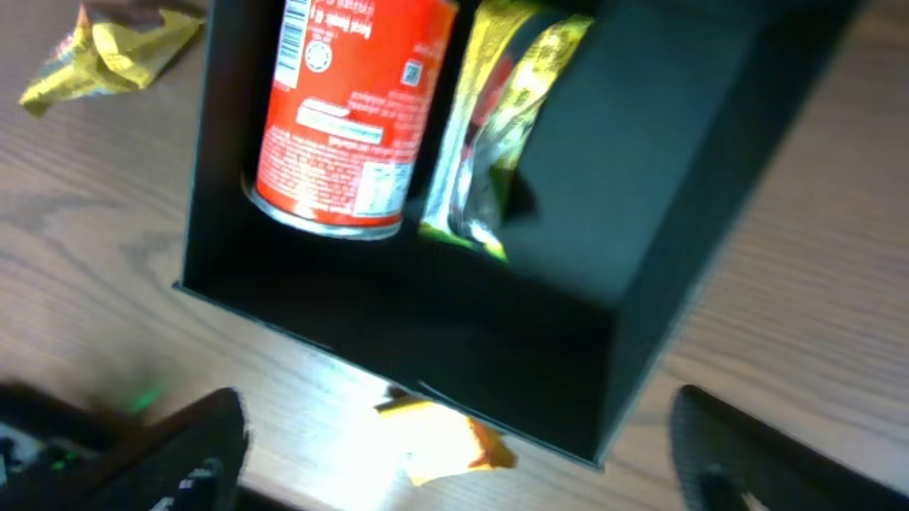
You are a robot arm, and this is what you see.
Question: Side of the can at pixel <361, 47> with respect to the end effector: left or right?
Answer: Left, that's it.

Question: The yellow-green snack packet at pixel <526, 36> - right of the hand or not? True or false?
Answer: True

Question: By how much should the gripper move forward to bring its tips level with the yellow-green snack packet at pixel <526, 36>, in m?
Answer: Still 0.125 m.

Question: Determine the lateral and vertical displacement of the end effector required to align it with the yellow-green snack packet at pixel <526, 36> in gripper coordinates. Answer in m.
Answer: It's 0.029 m right and 0.074 m up in the gripper's frame.

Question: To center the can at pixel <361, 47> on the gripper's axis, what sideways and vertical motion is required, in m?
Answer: The alignment correction needed for the can at pixel <361, 47> in gripper coordinates is 0.033 m left and 0.070 m up.

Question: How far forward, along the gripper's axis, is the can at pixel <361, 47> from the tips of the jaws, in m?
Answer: The can at pixel <361, 47>: 0.109 m.

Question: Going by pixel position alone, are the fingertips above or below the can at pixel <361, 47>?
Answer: The fingertips appear below the can at pixel <361, 47> in the photo.

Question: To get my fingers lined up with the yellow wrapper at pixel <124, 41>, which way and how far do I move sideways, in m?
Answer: About 0.155 m left.

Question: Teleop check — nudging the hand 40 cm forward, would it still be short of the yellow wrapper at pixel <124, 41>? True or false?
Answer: False

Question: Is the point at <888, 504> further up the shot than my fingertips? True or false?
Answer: False.

